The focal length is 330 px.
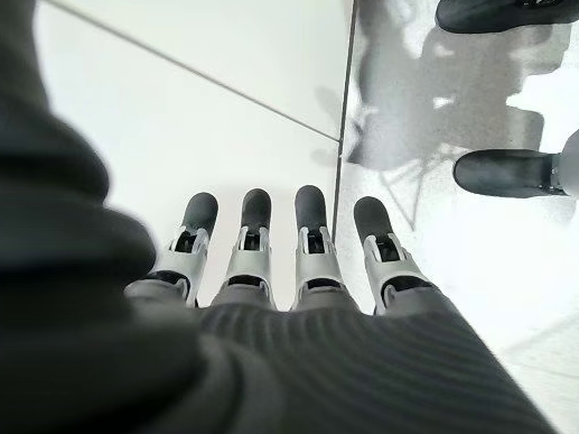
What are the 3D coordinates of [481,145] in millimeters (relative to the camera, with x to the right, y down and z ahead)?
(268, -102, 488)

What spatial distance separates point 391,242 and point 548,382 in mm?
513

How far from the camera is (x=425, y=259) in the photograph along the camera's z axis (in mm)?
514

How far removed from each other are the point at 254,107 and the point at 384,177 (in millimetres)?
312

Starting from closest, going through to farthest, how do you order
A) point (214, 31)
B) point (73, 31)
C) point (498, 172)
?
point (73, 31), point (214, 31), point (498, 172)

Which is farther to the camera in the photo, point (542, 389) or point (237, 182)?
point (542, 389)

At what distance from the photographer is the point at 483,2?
1.465ft

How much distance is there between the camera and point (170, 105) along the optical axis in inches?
7.61

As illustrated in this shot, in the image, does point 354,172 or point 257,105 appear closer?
point 257,105

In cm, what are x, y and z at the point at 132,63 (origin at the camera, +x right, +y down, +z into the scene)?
(-8.3, -8.1, 16.6)

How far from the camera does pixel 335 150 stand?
1.557 feet

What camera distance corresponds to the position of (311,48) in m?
0.363

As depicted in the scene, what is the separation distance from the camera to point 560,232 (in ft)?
1.520

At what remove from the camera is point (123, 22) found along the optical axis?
0.519ft

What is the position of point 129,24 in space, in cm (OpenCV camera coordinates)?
(-8.3, -10.0, 16.1)

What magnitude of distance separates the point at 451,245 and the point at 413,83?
0.247 metres

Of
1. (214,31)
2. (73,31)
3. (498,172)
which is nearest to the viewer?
(73,31)

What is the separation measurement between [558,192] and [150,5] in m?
0.496

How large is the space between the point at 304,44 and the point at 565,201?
398 millimetres

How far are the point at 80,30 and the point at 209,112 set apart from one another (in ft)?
0.313

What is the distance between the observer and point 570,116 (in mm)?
453

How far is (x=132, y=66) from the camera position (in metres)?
0.167

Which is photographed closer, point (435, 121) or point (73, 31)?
point (73, 31)
